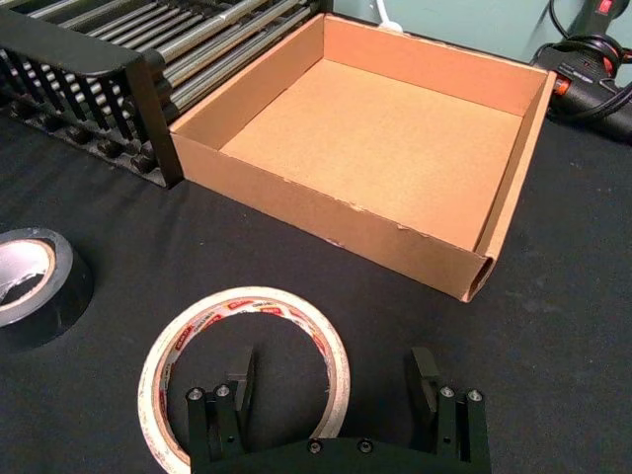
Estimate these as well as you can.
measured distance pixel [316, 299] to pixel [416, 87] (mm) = 229
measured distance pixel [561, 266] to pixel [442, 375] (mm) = 104
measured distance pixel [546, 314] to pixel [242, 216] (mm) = 182
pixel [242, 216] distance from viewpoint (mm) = 245
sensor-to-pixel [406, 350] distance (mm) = 191
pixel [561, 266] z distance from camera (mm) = 223
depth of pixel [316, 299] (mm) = 208
